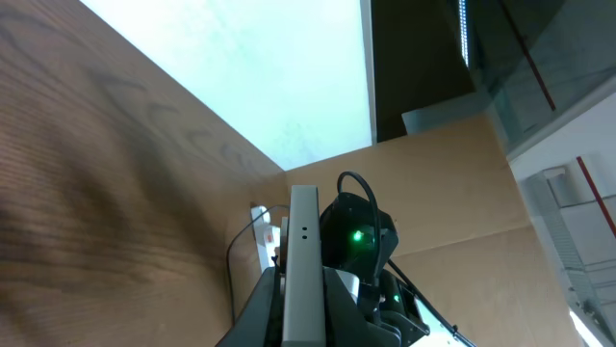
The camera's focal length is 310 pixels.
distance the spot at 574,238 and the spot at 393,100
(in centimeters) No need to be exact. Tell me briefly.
Around 255 cm.
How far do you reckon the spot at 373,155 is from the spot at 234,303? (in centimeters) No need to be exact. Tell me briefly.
Close to 78 cm.
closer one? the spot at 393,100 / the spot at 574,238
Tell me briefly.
The spot at 393,100, it seems.
